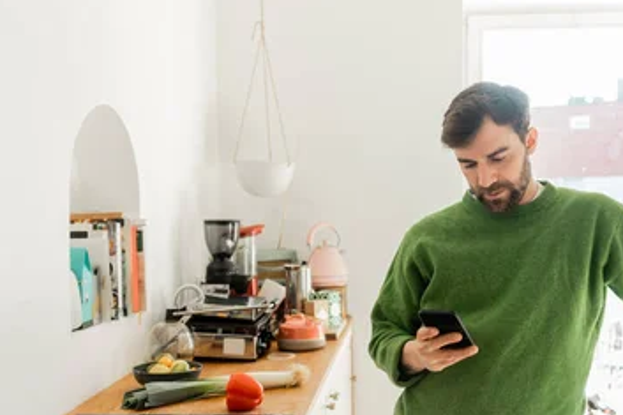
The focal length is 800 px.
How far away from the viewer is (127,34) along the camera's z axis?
2341 mm

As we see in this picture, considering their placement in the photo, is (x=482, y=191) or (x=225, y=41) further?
(x=225, y=41)

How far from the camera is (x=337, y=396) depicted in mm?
2629

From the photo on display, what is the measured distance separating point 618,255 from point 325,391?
99 cm

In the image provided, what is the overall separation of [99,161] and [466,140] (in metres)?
1.28

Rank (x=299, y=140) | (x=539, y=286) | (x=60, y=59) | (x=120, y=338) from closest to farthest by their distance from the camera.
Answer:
(x=539, y=286), (x=60, y=59), (x=120, y=338), (x=299, y=140)

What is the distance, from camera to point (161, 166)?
2.66m

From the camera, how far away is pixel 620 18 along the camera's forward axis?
3.52 m

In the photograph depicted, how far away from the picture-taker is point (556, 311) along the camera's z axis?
1.52 metres

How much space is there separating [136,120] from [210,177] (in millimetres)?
906

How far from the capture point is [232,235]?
9.38 feet

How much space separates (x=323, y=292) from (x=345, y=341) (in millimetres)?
211

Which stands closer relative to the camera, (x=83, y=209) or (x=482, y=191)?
(x=482, y=191)

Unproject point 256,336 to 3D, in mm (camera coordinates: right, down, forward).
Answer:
(-162, 384, 2387)

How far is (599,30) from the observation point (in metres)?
3.55

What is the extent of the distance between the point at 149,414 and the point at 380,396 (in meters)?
1.62

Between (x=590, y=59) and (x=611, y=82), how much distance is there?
0.14 meters

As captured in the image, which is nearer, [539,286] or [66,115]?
[539,286]

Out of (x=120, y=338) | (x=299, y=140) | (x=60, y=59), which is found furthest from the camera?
(x=299, y=140)

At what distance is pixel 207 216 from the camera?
325 centimetres

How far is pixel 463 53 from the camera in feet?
11.4

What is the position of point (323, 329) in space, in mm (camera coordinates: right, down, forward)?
(43, 417, 2726)

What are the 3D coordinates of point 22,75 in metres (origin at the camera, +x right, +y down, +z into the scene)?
(-0.59, -0.27, 1.68)
